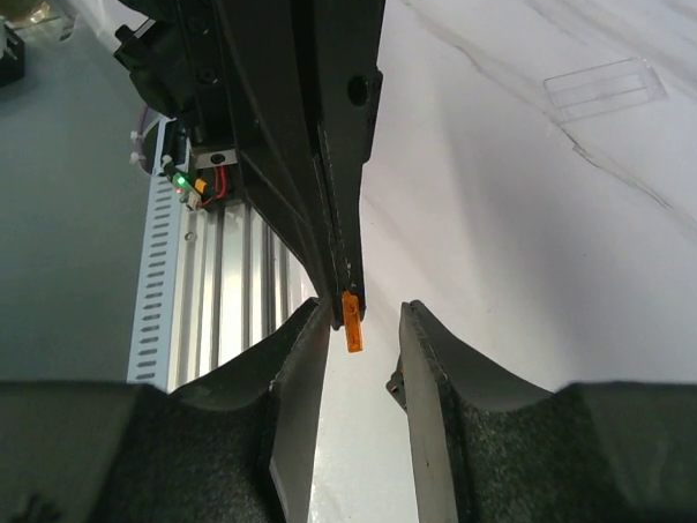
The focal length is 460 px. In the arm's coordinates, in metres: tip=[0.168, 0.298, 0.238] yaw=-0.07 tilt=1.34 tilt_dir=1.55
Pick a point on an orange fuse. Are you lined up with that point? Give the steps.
Orange fuse: at (352, 323)
Going straight down, the gripper lands at: (362, 319)
Error right in the picture ≈ -0.004 m
Error up in the picture ≈ 0.000 m
Picture right, in the arm's axes = (cos(yaw), sin(yaw)) = (cos(-0.07), sin(-0.07)) = (0.998, -0.070)
Picture up, in the arm's axes = (-sin(yaw), cos(yaw)) = (0.070, 0.998)
Move = error right * picture right + error up * picture up = -0.004 * (0.998, -0.070) + 0.000 * (0.070, 0.998) = (-0.004, 0.000) m
Target = tip + move = (0.168, 0.298) + (-0.004, 0.000) = (0.164, 0.298) m
Length of the move = sqrt((-0.004)^2 + 0.000^2) = 0.004 m
Lined up (within 0.02 m)? 0.004 < 0.02, so yes
